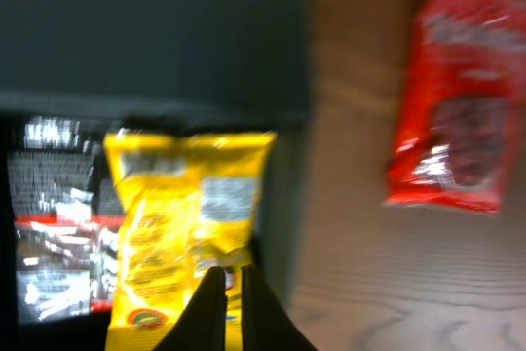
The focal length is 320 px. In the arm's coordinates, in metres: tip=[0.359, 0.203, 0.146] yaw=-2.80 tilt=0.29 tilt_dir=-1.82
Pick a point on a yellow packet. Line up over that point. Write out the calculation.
Yellow packet: at (156, 190)
Going straight down, the gripper lands at: (202, 195)
Offset right in the image ≈ -0.028 m
Offset up in the image ≈ 0.005 m
Image right, in the arm's axes = (cos(yaw), sin(yaw)) = (cos(-2.80), sin(-2.80)) = (-0.942, -0.335)
Image up, in the arm's axes = (-sin(yaw), cos(yaw)) = (0.335, -0.942)
Move = offset right * image right + offset up * image up = -0.028 * (-0.942, -0.335) + 0.005 * (0.335, -0.942) = (0.028, 0.005) m
New position = tip + move = (0.359, 0.203) + (0.028, 0.005) = (0.387, 0.208) m
Distance to move = sqrt(0.028^2 + 0.005^2) = 0.028 m
Already lined up (within 0.02 m)? 0.028 >= 0.02, so no
